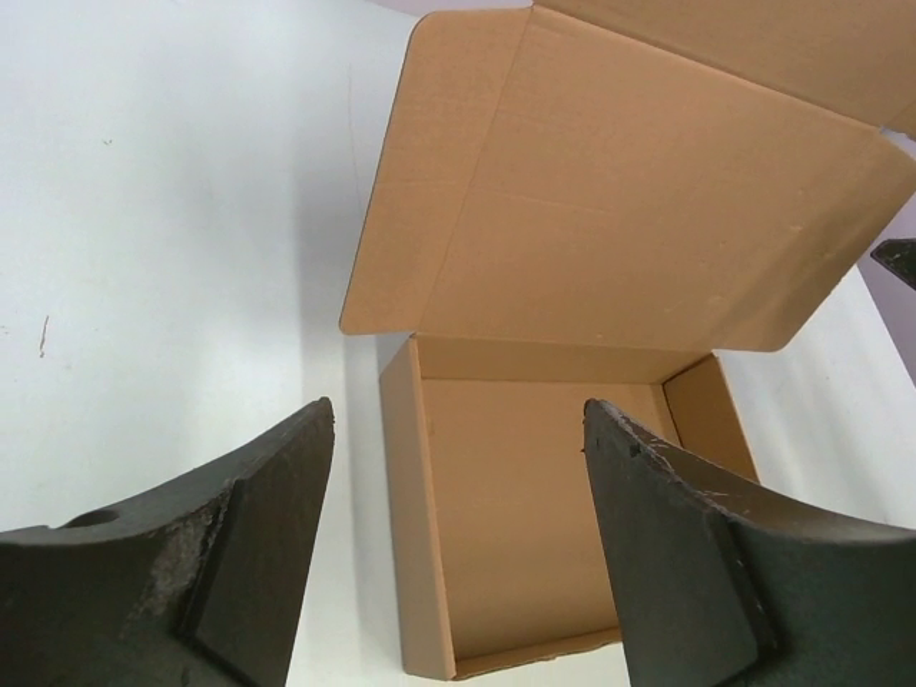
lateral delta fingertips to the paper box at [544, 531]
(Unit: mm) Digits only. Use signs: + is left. -59
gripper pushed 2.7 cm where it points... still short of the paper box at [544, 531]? yes
